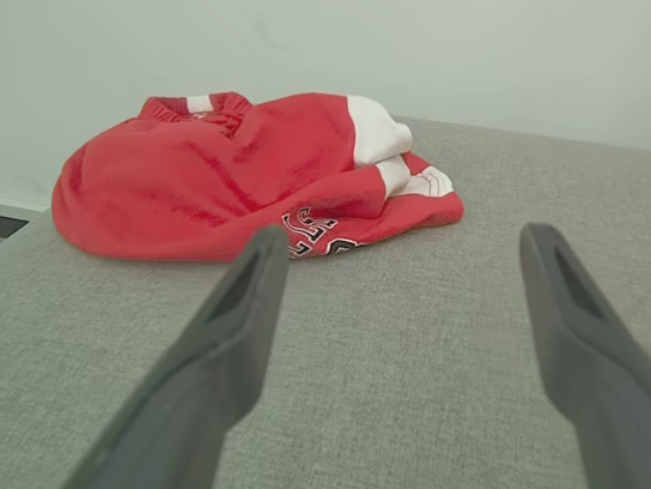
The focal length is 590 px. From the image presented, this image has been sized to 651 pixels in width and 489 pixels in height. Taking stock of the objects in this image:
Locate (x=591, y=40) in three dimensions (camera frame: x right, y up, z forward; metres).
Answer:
(0.269, 0.206, 0.550)

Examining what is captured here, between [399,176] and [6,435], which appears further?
[399,176]

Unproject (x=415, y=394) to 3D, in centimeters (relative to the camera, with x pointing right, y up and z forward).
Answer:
(3.8, -6.2, 23.8)

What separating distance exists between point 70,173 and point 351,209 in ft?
0.573

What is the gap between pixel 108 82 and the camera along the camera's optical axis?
0.745 meters

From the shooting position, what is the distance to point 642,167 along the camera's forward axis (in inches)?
15.51

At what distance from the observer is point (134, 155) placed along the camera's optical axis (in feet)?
1.134

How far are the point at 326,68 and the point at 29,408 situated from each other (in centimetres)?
49.4

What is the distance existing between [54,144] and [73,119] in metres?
0.055

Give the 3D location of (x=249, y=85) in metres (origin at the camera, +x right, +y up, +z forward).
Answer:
(-0.086, 0.185, 0.689)

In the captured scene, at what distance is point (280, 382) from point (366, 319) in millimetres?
50

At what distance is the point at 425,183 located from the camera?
1.167 ft

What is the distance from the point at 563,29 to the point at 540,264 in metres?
0.549

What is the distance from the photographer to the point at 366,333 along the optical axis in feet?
0.872

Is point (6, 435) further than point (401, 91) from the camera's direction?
No

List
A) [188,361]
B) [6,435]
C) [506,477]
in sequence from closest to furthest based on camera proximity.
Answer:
[188,361], [506,477], [6,435]

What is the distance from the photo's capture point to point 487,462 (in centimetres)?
21.2

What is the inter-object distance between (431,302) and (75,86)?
25.52 inches

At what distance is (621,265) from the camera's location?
0.954 feet

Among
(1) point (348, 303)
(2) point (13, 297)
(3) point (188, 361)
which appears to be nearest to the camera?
(3) point (188, 361)

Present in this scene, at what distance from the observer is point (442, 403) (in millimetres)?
233

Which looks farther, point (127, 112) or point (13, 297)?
point (127, 112)

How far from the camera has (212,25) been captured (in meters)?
0.667
